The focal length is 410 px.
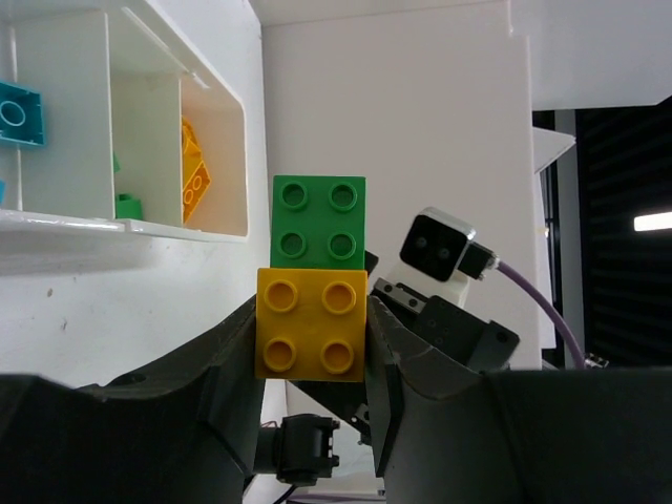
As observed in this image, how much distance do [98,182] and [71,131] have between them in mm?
35

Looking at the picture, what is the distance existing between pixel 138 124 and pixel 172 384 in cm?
31.9

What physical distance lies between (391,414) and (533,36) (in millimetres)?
1106

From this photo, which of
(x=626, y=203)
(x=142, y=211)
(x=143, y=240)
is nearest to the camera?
(x=142, y=211)

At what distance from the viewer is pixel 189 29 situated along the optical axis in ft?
1.65

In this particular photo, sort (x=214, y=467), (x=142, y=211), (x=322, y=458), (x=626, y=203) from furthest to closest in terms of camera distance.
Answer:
1. (x=626, y=203)
2. (x=322, y=458)
3. (x=142, y=211)
4. (x=214, y=467)

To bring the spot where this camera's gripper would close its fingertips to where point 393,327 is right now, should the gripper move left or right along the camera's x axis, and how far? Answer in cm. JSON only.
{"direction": "right", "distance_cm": 2.0}

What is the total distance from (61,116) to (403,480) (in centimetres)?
27.5

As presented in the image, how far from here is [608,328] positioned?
3.36 meters

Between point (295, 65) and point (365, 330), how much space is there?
86.7 cm

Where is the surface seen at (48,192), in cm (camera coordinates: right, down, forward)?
(-17.4, -3.9, 24.4)

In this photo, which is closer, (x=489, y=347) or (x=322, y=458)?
(x=489, y=347)

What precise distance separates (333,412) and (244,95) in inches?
23.92

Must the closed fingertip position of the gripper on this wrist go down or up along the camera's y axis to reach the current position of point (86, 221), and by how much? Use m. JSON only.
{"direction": "up", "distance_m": 0.033}

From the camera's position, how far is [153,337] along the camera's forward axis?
397 mm

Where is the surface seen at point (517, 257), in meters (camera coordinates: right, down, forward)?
(0.360, 0.000, 0.822)

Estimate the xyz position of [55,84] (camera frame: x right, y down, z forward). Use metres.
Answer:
(-0.169, -0.104, 0.243)

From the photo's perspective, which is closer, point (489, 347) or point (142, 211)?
point (489, 347)

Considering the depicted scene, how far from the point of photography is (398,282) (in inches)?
11.61

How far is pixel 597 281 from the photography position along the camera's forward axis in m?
3.46

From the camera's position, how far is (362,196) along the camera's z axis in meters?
0.14

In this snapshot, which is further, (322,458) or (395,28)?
(395,28)

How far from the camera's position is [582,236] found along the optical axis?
3.51 metres

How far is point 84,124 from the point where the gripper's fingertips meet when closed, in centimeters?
19.6

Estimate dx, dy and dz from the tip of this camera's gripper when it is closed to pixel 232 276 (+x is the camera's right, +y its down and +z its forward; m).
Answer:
(-0.152, 0.012, 0.463)

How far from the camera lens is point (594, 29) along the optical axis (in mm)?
924

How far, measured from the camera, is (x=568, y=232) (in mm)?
3527
